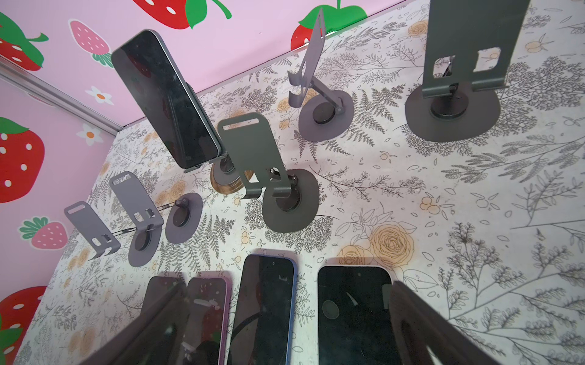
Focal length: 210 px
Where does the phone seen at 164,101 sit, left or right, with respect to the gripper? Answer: left
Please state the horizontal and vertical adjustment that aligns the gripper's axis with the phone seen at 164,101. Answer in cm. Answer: 14.8 centimetres to the left, 5.3 centimetres up
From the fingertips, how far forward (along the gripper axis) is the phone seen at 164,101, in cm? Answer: 20.2 centimetres
